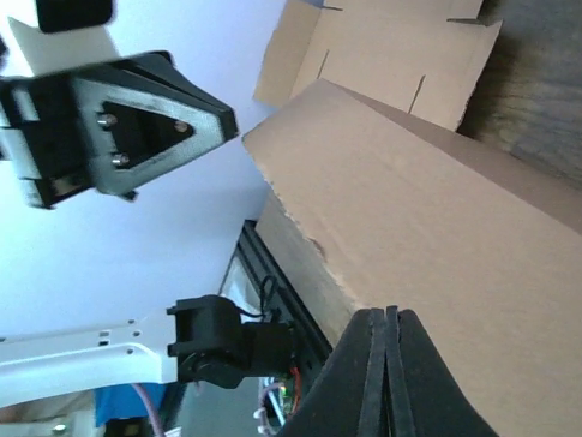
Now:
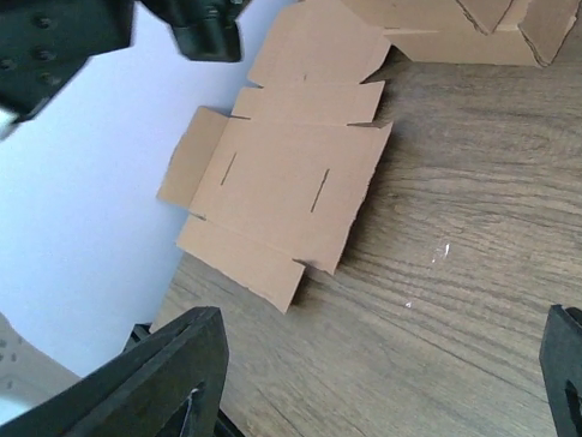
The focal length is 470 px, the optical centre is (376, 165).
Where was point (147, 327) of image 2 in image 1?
[254, 222]
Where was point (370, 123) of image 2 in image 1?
[474, 19]
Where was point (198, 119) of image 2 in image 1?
[289, 11]
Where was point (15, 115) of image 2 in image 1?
moved
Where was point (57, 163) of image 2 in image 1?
hidden
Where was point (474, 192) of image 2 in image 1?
out of view
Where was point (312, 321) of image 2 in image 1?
hidden
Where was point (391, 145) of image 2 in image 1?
[500, 50]
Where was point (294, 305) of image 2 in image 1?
hidden
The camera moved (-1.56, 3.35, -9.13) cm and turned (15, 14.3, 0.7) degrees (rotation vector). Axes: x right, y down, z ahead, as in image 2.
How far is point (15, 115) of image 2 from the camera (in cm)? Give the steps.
Match in image 1: it moved, so can't triangulate
Depth ≈ 19.2 cm
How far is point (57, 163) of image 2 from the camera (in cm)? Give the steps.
Match in image 1: hidden, so can't triangulate
Depth ≈ 69.7 cm
